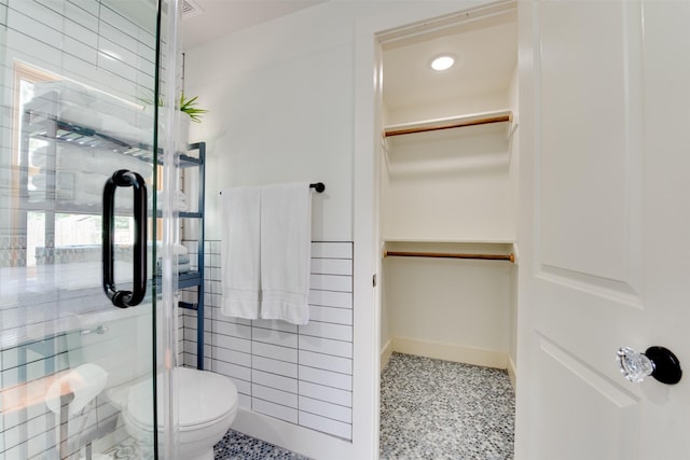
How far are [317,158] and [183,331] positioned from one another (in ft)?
4.70

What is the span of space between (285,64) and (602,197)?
1532mm

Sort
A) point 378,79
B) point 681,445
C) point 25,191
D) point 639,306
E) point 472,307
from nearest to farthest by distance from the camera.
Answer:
point 681,445 → point 639,306 → point 25,191 → point 378,79 → point 472,307

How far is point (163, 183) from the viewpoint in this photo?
69 cm

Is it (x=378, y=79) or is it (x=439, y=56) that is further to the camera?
(x=439, y=56)

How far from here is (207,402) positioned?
1.15 metres

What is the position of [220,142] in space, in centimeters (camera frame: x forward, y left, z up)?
(168, 77, 54)

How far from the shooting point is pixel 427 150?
2.50 m

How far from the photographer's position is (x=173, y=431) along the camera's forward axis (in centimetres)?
71

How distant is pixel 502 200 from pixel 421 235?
725 millimetres

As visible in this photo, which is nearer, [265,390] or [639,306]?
[639,306]

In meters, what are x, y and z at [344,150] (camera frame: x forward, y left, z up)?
(1.38, 0.00, 0.40)

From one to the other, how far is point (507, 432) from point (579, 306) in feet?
4.59

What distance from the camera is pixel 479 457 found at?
142 centimetres

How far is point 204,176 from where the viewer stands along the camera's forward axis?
160cm

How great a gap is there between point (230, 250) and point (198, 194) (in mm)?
476

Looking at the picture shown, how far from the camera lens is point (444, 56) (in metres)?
1.88

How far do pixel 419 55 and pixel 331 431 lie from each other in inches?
92.5

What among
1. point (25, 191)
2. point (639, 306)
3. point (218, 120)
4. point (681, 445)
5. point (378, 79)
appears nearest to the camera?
point (681, 445)

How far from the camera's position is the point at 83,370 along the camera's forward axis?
778 millimetres

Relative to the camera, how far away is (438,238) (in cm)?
234

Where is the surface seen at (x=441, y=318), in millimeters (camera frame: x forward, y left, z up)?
(2498, -883, -809)
